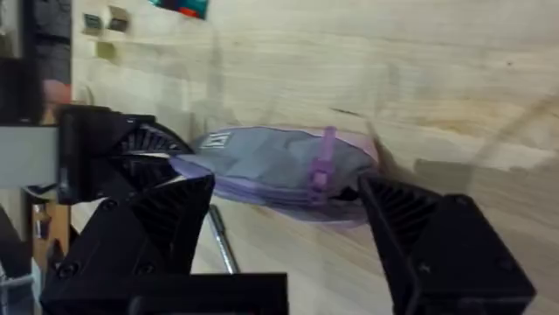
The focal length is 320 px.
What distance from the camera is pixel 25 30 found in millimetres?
1932

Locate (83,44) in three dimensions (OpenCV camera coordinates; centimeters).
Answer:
(-47.6, -25.8, 75.8)

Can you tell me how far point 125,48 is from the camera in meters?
0.604

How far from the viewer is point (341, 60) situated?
0.297 metres

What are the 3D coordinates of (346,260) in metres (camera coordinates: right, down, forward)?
(0.060, 0.103, 0.307)

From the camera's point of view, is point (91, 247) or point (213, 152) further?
point (213, 152)

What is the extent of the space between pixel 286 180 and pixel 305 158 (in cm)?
2.6

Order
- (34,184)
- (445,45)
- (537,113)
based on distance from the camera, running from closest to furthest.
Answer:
(537,113), (445,45), (34,184)

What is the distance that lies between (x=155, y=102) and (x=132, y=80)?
0.317ft

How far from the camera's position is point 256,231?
0.391 meters

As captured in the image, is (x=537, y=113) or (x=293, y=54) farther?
(x=293, y=54)

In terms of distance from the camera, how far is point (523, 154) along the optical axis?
21.1 centimetres

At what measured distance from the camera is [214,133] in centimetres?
35.6

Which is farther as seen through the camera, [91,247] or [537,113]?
[537,113]

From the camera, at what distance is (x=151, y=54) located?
0.537m

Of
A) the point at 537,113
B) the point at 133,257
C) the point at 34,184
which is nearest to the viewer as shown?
the point at 133,257

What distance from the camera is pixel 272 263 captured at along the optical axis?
0.377 meters

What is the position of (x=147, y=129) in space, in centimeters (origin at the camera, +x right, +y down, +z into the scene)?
(-14.1, -2.4, 32.9)

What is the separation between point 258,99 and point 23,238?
259.8 centimetres

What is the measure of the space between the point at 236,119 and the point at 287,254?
0.174 meters

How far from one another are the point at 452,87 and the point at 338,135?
9.9cm

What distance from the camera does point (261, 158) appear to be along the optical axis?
0.897 feet
